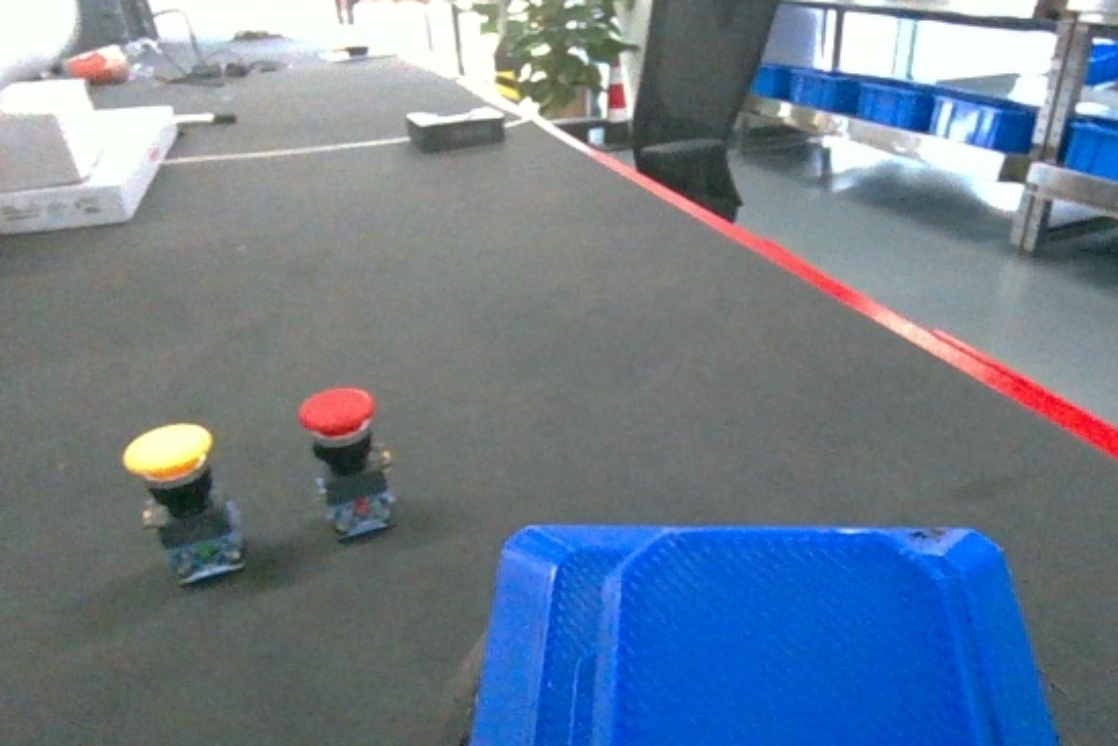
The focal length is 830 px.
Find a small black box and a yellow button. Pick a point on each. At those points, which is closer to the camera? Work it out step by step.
Small black box: at (454, 131), depth ≈ 127.8 cm
Yellow button: at (176, 495), depth ≈ 41.0 cm
Compare the depths: 41.0 < 127.8
Closer to the camera: yellow button
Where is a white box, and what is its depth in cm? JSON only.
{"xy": [68, 166], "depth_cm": 95.4}
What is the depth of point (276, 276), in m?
0.840
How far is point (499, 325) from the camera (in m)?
0.730
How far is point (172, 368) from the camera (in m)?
0.664
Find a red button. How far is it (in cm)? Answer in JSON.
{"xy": [346, 460], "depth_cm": 44.2}
